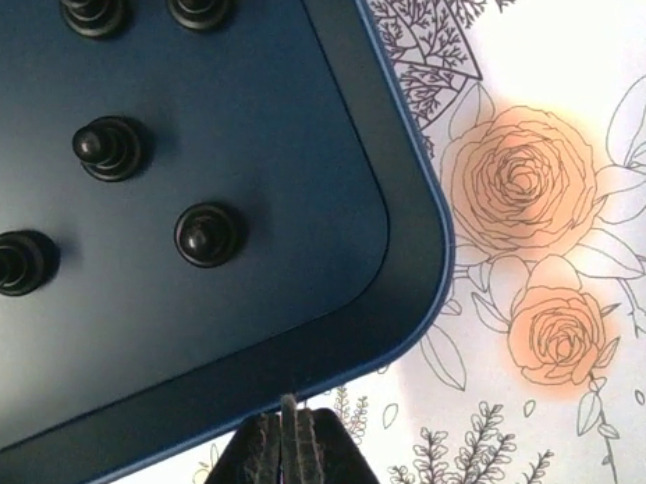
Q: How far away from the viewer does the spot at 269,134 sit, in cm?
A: 14.7 centimetres.
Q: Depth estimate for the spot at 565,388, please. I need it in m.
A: 0.162 metres.
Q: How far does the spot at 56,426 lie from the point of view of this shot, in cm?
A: 14.7 centimetres.
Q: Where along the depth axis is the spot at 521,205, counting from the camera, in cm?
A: 15.7 centimetres.
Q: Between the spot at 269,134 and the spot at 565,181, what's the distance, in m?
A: 0.077 metres.
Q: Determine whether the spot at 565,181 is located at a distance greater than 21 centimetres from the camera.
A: No.
